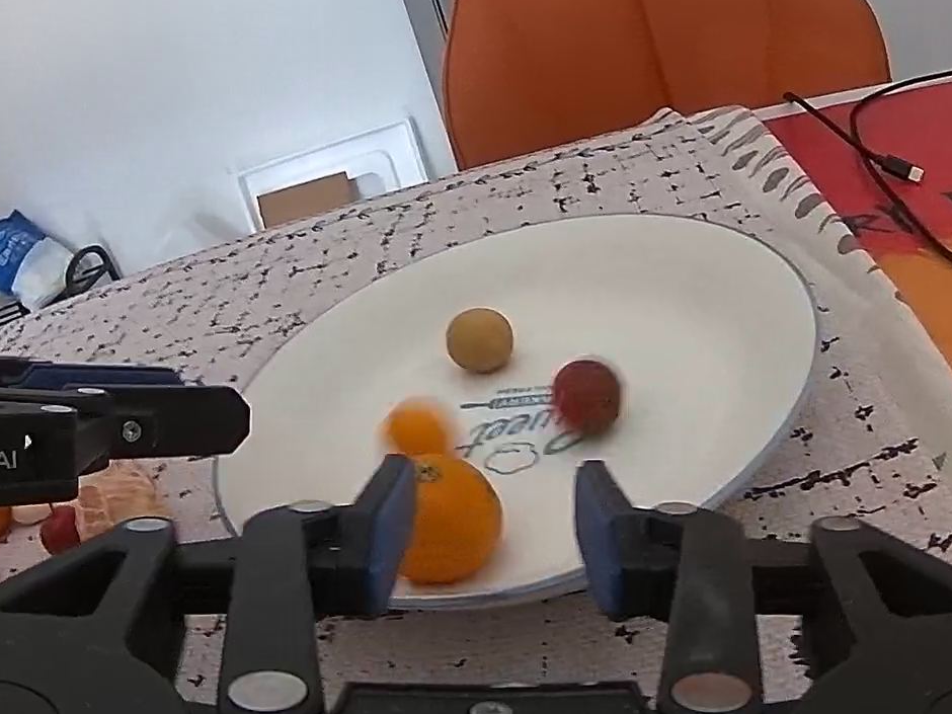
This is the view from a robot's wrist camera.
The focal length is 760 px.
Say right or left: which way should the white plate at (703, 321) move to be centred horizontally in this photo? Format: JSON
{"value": "left"}
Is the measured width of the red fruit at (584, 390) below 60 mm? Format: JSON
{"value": true}
